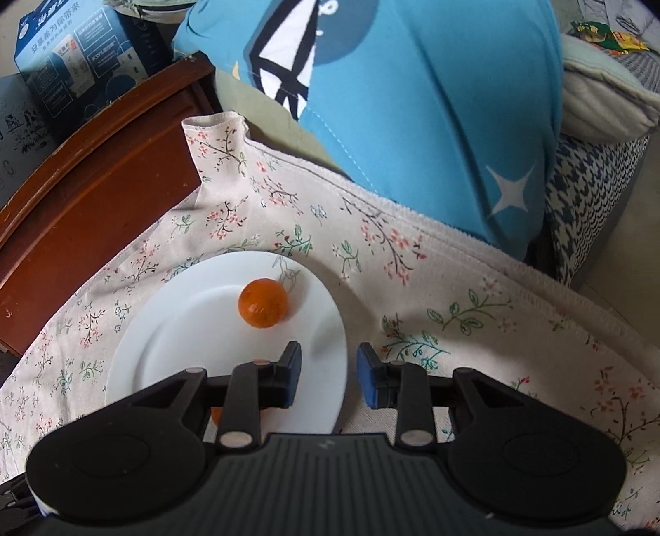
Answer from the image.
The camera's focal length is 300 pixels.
For the spot at 219,350 versus the spot at 536,196, closer to the camera is the spot at 536,196.
The distance between the lens and the spot at 391,351 is 0.176 m.
The spot at 500,133 is at a depth of 0.078 m.
